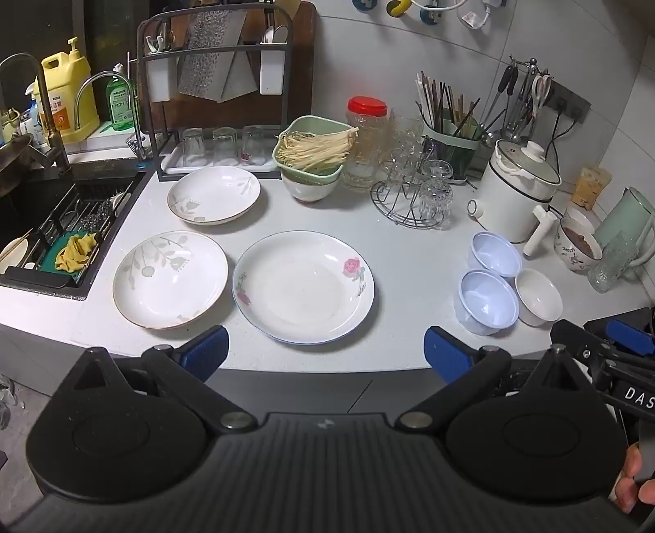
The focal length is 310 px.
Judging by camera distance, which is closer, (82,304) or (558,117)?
(82,304)

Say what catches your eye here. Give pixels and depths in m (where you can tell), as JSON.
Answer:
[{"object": "wire stand", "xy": [414, 193]}, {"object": "leaf-patterned plate", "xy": [170, 279], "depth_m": 0.427}, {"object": "small white bowl", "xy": [538, 296], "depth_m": 0.488}, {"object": "rose-patterned plate", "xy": [304, 286], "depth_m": 0.451}, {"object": "sink", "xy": [62, 230]}, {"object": "white electric pot", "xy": [518, 189], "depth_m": 0.518}]

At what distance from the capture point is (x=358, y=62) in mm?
603

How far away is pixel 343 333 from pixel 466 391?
1.010 feet

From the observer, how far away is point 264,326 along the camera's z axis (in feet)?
1.250

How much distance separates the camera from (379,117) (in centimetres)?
62.1

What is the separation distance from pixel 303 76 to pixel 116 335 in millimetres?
598

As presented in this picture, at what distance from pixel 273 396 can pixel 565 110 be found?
1062 millimetres

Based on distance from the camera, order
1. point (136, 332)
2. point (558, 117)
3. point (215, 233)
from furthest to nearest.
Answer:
point (558, 117) → point (215, 233) → point (136, 332)

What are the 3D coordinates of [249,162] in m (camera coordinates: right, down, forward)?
(-0.174, -0.216, 0.656)

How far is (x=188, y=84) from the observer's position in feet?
1.545

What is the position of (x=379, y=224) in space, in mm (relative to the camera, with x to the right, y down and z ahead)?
(100, -66, 584)

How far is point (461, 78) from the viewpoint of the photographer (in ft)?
2.049

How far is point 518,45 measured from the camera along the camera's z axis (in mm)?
535

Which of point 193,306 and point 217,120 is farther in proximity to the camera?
point 217,120

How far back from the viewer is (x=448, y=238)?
586 millimetres

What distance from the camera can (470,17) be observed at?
49.5 cm

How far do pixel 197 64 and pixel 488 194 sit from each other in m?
0.639
